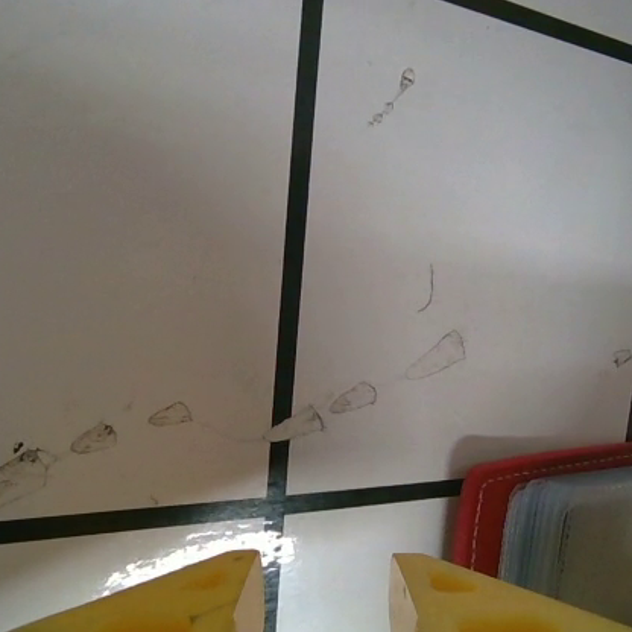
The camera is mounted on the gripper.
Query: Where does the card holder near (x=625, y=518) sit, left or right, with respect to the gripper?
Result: right
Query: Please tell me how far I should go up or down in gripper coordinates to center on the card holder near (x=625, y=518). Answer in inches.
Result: 0.9 in down
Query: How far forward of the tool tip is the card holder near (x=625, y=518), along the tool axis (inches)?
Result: roughly 1.6 in
